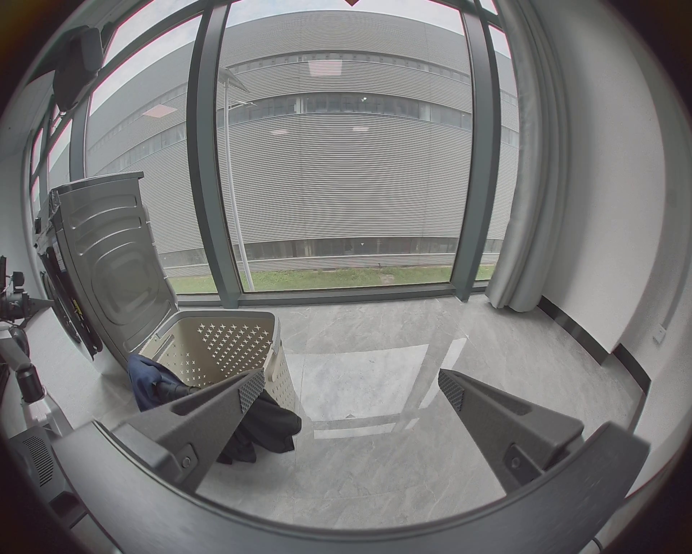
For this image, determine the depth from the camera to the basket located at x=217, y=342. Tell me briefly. Around 53.1 cm.
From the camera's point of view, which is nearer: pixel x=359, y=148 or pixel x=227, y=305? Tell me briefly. Should be pixel x=359, y=148.
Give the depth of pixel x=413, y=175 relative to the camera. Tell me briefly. About 91.3 cm.
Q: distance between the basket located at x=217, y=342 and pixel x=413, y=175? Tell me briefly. About 117.0 cm, straight-line.
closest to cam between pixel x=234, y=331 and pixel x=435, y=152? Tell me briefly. Looks like pixel x=234, y=331.
